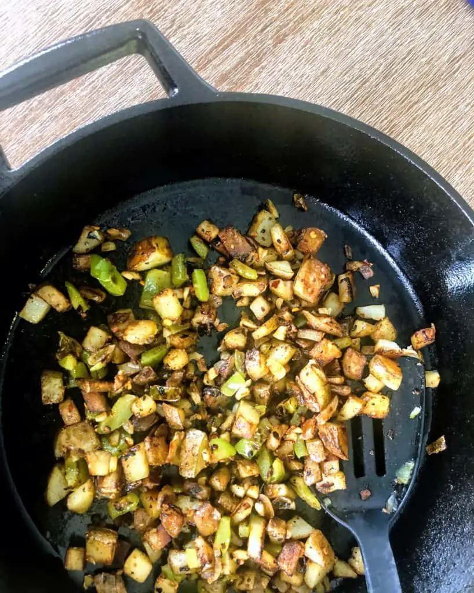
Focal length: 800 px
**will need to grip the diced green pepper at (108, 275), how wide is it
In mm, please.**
12 millimetres.

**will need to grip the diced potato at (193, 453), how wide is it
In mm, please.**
15 millimetres.

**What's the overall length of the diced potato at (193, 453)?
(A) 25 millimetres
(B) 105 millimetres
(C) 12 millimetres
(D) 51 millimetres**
A

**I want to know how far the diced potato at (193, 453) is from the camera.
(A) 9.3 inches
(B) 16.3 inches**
B

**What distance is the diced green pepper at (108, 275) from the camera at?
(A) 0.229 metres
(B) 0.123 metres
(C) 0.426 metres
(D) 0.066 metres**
C

